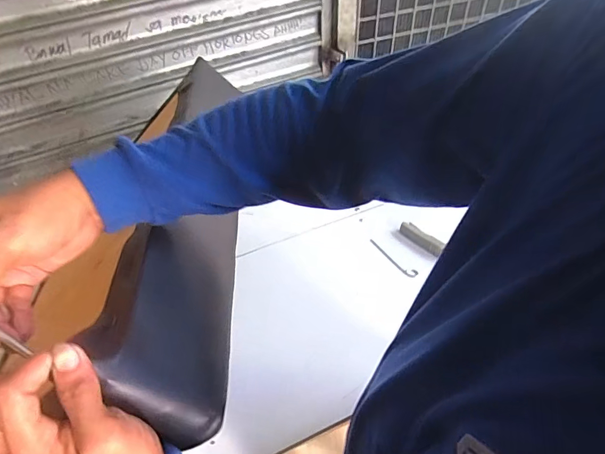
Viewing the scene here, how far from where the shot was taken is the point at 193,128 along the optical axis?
33.6 centimetres

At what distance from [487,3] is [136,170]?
1.280m

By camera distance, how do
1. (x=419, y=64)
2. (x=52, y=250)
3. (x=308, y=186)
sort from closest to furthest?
(x=52, y=250)
(x=419, y=64)
(x=308, y=186)

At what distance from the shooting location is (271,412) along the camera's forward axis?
62.2cm

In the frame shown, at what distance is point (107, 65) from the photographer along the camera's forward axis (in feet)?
2.774

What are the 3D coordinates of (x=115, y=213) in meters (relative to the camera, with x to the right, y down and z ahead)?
(-0.155, -0.010, 0.320)

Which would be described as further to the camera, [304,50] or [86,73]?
[304,50]

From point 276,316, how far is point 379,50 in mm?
847

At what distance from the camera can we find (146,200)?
0.326 meters

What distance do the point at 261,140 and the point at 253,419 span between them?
46.2cm

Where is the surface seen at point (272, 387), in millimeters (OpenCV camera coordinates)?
(-52, 274, 661)

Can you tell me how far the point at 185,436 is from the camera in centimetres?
29.8

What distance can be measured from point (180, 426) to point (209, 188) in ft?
0.642

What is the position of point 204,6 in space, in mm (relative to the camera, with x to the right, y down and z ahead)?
(-215, -471, 877)

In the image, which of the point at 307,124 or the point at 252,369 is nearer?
the point at 307,124

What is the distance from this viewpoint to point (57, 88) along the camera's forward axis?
827 mm

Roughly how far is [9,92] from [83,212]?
0.697m

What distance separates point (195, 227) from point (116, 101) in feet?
2.110

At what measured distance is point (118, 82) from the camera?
874 mm

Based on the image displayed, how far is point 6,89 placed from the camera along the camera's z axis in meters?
0.777

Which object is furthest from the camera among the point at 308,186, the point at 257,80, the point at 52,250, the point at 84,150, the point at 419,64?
the point at 257,80

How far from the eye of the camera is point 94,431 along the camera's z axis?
0.719 feet

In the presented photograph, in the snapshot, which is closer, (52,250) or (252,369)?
(52,250)
